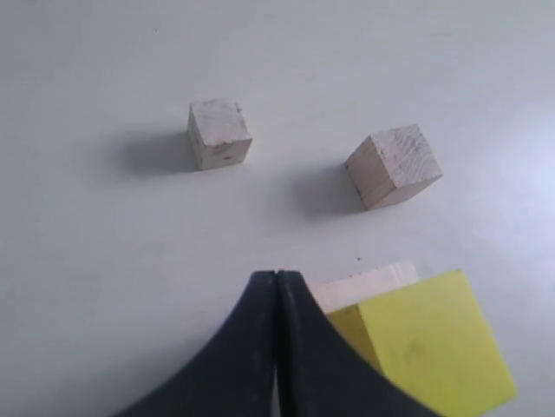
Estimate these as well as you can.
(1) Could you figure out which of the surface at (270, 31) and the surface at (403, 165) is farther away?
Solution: The surface at (270, 31)
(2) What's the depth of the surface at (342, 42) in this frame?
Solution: Roughly 451mm
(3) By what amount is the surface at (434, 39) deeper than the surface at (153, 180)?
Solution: Roughly 152mm
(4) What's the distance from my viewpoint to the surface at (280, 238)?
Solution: Roughly 346mm
